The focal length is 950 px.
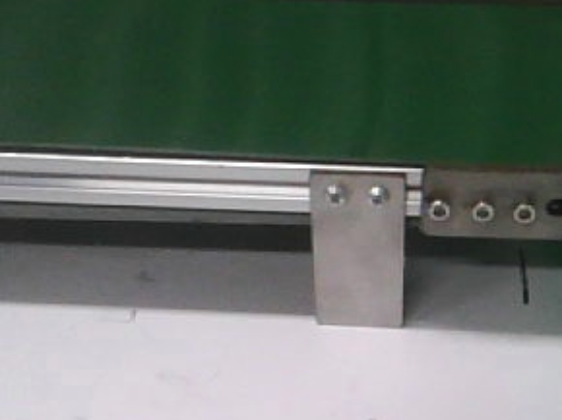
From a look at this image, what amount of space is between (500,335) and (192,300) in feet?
0.40

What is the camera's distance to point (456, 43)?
41.1 centimetres

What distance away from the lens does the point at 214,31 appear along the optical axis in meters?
0.43

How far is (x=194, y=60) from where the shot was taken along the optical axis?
1.330 ft

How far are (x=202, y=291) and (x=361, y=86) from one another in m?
0.10

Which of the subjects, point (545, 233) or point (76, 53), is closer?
point (545, 233)

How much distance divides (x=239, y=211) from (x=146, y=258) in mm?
77

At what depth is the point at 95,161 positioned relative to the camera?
0.34m

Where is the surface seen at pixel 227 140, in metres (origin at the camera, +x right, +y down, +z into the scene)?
(-0.019, -0.025, 0.347)

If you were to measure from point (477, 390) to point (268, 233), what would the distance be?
127 millimetres

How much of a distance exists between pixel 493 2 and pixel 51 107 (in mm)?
206

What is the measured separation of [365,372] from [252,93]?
11.8 centimetres

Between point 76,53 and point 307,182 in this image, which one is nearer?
point 307,182

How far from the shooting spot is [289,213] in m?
0.35

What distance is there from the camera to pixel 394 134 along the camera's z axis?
1.137 ft

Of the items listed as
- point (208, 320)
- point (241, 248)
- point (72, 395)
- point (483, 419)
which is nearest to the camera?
point (483, 419)

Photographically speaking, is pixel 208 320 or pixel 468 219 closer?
pixel 468 219

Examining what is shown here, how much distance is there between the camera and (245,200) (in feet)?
1.12

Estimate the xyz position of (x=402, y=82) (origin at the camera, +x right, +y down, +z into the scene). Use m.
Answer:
(0.048, -0.051, 0.381)

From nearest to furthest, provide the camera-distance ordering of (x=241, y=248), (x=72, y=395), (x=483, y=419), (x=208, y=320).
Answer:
(x=483, y=419)
(x=72, y=395)
(x=208, y=320)
(x=241, y=248)

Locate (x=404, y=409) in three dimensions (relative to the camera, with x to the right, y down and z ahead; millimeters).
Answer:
(43, 69, 326)

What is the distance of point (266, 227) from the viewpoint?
42.3 centimetres

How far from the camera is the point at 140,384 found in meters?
0.34
